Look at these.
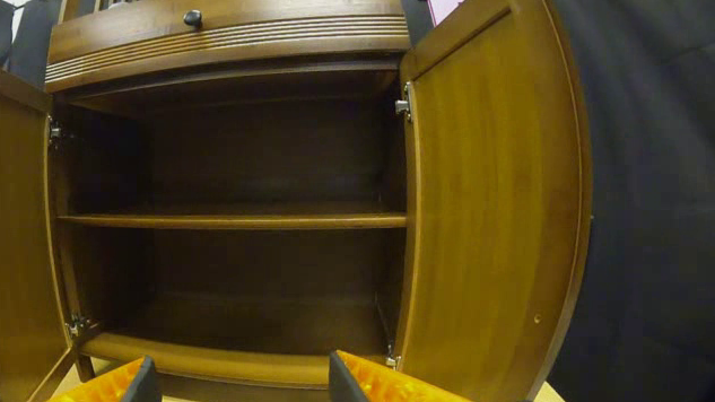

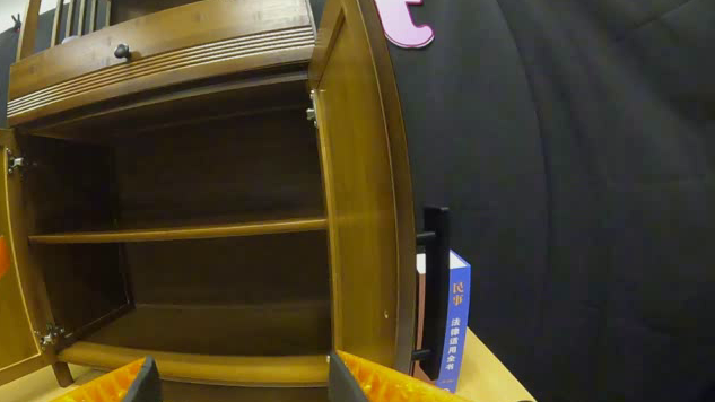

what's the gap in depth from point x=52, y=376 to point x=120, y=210 ~32.3 centimeters.
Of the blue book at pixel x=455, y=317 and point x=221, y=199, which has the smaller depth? The blue book at pixel x=455, y=317.
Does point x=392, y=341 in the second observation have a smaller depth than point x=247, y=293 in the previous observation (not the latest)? Yes.
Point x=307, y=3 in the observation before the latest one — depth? ~43.1 centimeters.
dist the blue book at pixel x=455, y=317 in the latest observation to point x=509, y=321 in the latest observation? ~63.0 centimeters.
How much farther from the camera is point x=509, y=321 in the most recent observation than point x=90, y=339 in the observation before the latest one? 50.1 centimeters.
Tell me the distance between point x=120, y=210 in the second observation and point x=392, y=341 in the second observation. ~90.5 centimeters.
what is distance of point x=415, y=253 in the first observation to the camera ~44.5 centimeters.
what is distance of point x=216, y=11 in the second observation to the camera ~44.5 centimeters.
